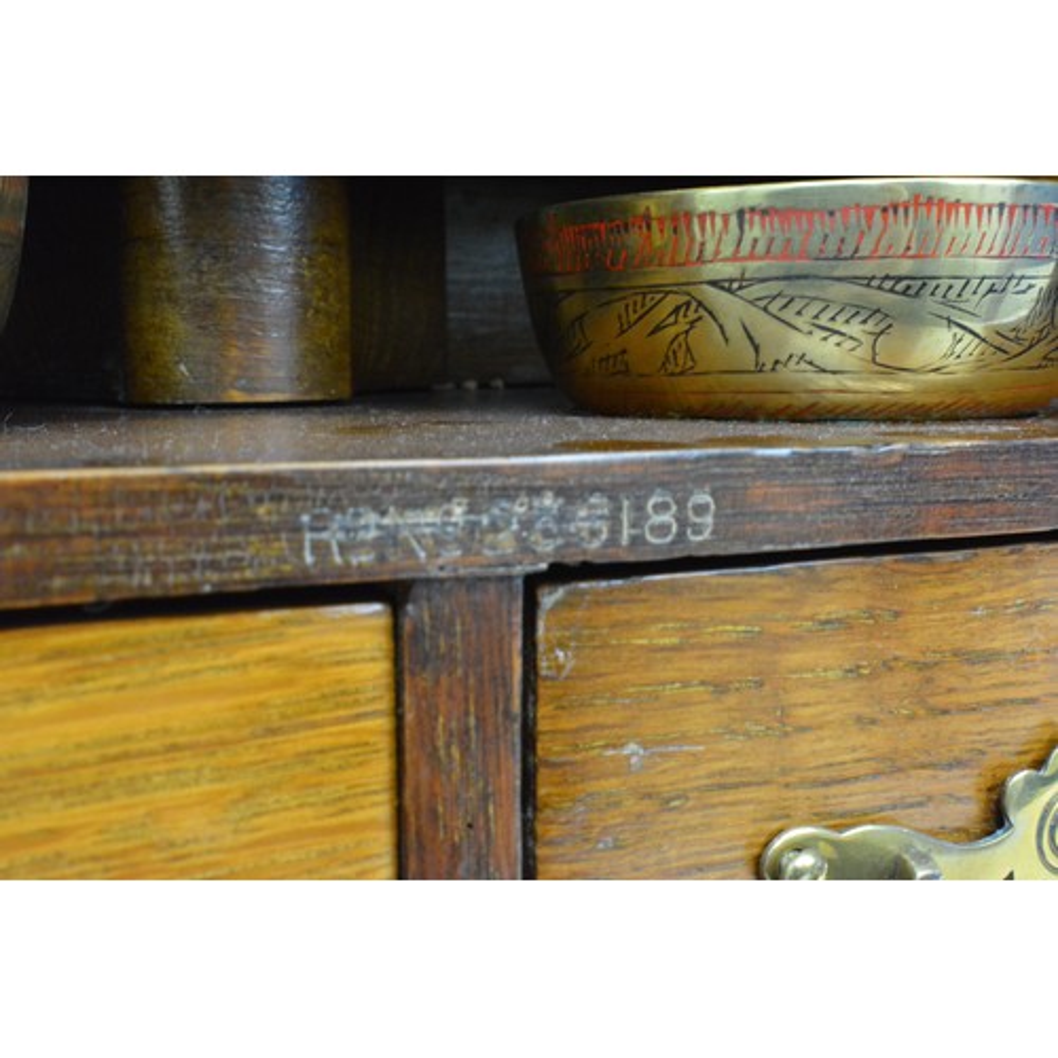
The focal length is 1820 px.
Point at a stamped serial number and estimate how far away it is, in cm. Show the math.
Location: (508, 525)
Opposite edges: (305, 538), (712, 513)
Size in pixels = sqrt((712 - 305)^2 + (538 - 513)^2) = 408 px
Real size ≈ 3.8 cm
Depth = focal length * real size / size in pixels = 1820 * 3.8 / 408 = 17.0 cm
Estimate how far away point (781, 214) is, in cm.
20.3
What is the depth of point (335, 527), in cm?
16.4
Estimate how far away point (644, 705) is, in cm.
17.8
